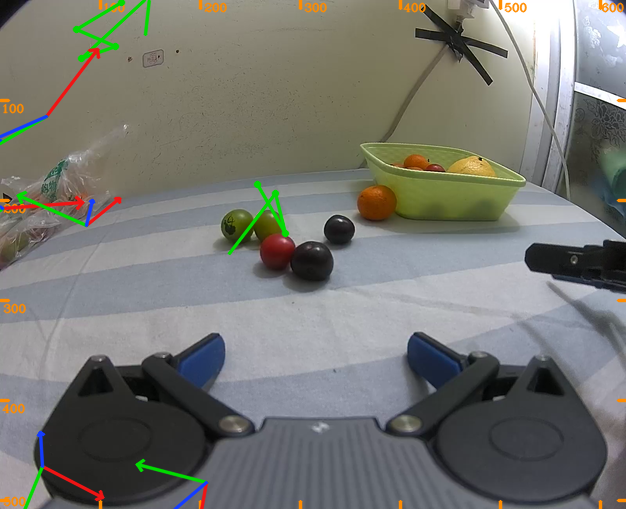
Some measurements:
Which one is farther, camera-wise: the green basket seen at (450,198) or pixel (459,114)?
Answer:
pixel (459,114)
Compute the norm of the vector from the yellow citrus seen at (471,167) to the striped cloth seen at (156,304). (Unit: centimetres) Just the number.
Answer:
31.6
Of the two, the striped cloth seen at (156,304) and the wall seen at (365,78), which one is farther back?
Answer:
wall
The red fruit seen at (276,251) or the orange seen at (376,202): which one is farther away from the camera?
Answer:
orange
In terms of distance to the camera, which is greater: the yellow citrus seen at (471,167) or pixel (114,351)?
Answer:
yellow citrus seen at (471,167)
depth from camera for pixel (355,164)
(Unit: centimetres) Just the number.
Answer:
47.6
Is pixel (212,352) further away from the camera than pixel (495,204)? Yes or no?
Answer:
No
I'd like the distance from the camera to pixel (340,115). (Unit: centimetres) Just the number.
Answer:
42.1
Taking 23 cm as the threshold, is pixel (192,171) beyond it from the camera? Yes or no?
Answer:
Yes
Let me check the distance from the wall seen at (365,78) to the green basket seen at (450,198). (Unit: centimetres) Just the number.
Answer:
27.7
